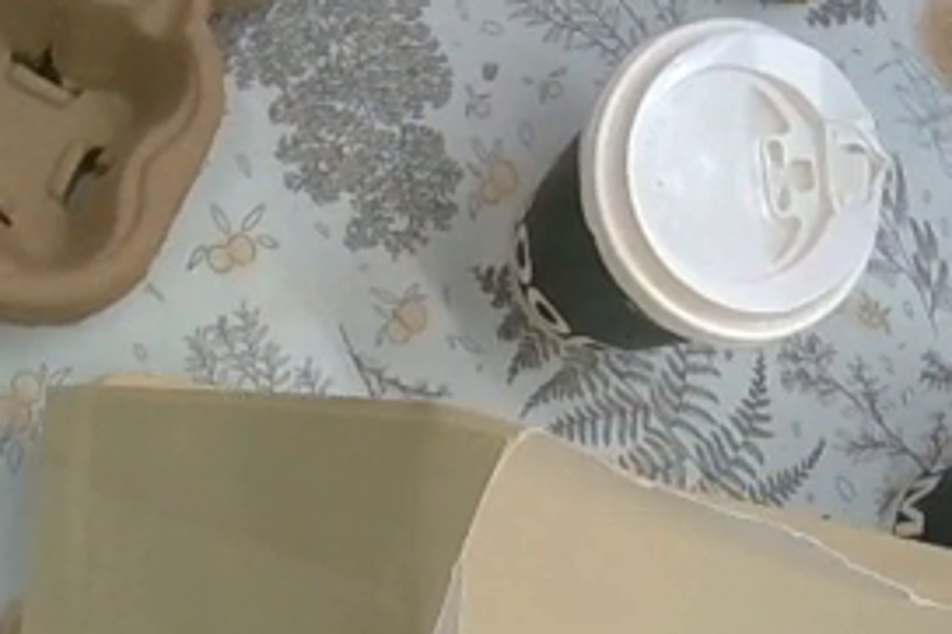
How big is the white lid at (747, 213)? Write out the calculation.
True size ≈ 8.7 cm
Edges: (675, 31), (794, 331)
Size in pixels = √((794 - 675)² + (331 - 31)²) = 323 px
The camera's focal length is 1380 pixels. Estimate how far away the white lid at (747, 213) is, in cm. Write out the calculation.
Depth = focal length · true size / size in pixels = 1380 · 8.7 / 323 = 37.2 cm
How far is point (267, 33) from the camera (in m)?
0.456
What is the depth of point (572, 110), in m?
0.484
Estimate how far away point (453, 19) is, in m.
0.474
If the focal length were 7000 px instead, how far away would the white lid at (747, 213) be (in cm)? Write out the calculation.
Depth = focal length · true size / size in pixels = 7000 · 8.7 / 323 = 188.5 cm
